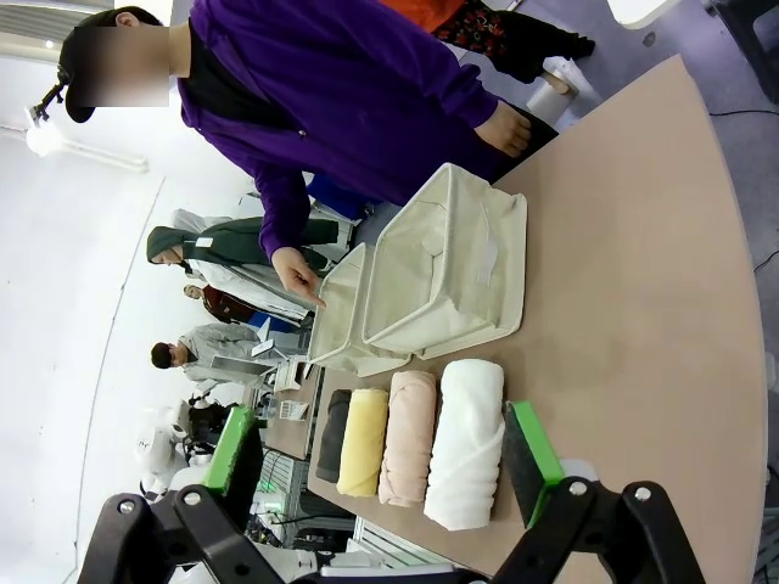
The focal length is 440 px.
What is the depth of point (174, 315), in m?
5.23
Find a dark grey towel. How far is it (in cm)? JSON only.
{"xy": [334, 420], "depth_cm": 94.6}
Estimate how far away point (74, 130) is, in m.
4.15
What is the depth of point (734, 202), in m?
0.32
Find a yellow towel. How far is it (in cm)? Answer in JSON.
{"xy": [360, 453], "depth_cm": 80.3}
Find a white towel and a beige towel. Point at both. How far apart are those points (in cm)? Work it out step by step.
White towel: at (469, 434), depth ≈ 50.4 cm
Beige towel: at (412, 394), depth ≈ 67.3 cm
Gap in the image plane ≈ 6.2 cm
Depth gap = 67.3 − 50.4 = 16.9 cm
Distance = √(gap in the image plane² + depth gap²) = √(6.2² + 16.9²) = 18.0 cm
